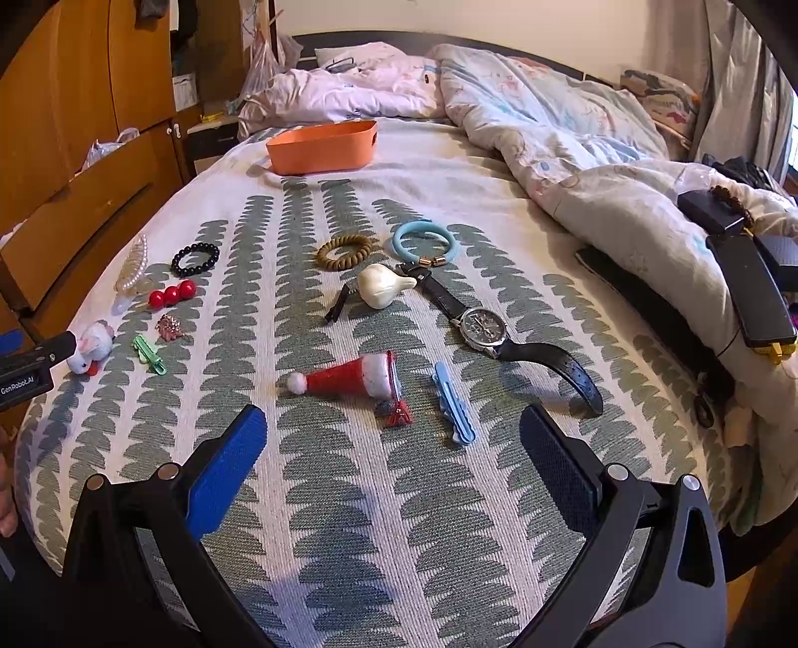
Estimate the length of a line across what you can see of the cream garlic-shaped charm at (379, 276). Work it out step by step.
Physical span ≈ 2.9 cm
Edges: (371, 265), (394, 297)
Span in the image = √((394 - 371)² + (297 - 265)²) = 39 px
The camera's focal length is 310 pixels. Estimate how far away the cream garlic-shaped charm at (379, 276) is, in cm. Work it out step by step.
Distance = focal length · physical span / span in the image = 310 · 2.9 / 39 = 23.1 cm
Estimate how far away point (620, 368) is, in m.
0.21
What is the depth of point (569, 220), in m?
0.35
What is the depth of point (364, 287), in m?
0.22
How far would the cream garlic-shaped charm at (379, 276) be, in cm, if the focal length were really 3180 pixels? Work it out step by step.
Distance = focal length · physical span / span in the image = 3180 · 2.9 / 39 = 236.5 cm
